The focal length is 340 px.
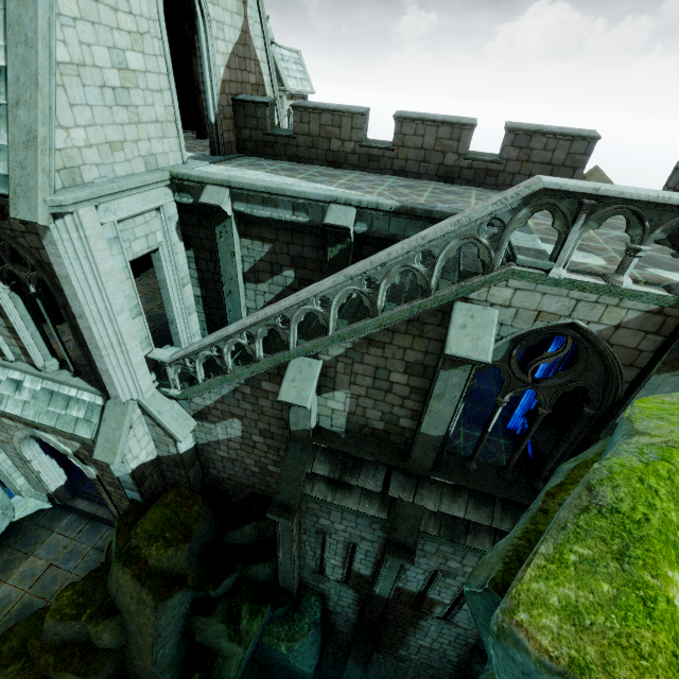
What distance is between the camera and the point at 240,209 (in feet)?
28.9

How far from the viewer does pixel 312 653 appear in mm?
12109

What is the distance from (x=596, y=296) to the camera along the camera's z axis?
5.32 meters

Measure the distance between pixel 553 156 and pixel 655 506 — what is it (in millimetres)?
10168

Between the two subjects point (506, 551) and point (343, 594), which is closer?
point (506, 551)

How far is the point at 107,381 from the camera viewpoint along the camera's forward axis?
8930 millimetres

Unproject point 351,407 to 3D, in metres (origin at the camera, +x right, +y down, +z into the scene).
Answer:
(0.30, 1.70, 8.45)

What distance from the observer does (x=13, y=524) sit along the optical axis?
13562 millimetres

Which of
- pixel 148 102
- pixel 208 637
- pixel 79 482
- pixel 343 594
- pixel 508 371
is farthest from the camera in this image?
pixel 79 482

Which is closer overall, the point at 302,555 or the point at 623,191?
the point at 623,191

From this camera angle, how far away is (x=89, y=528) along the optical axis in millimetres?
13672

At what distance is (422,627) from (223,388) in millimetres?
11102

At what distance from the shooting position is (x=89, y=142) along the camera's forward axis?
22.6 feet

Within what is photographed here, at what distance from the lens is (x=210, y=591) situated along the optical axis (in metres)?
10.1

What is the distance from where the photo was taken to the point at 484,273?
5.70 m

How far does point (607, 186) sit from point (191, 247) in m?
9.84

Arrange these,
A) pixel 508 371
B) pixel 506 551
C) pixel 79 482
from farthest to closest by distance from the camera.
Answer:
pixel 79 482
pixel 508 371
pixel 506 551

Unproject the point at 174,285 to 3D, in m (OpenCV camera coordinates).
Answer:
(-4.93, -1.60, 10.15)

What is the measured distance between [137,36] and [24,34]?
99.1 inches

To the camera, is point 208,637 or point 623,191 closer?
point 623,191

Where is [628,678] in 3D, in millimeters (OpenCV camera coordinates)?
(1586, 1859, 1862)

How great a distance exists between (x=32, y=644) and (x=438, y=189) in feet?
55.4

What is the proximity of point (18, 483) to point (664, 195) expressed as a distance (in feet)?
69.0
